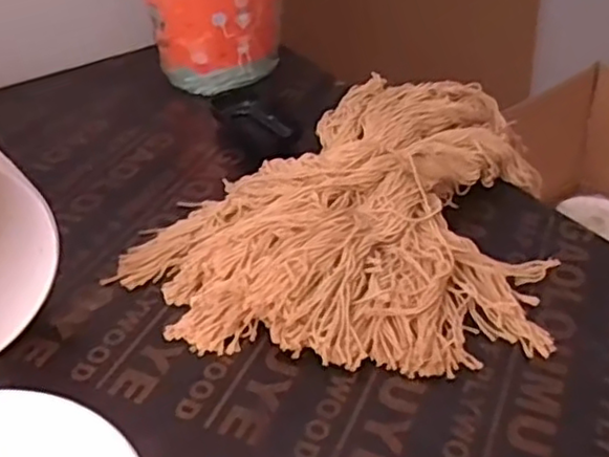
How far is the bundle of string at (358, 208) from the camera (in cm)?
58.6
